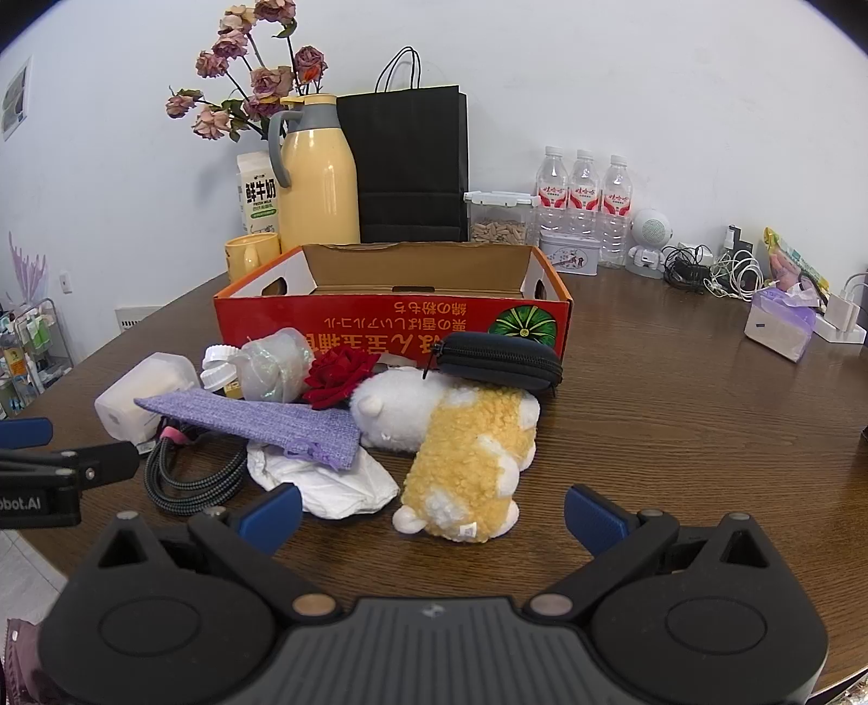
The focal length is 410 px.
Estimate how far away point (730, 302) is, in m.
0.60
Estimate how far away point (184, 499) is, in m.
0.21
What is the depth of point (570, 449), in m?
0.27
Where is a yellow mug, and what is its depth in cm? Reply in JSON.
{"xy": [248, 253], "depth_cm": 54.9}
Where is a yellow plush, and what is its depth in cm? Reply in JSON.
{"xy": [459, 486], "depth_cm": 18.1}
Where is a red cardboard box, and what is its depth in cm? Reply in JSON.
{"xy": [402, 297], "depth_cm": 32.5}
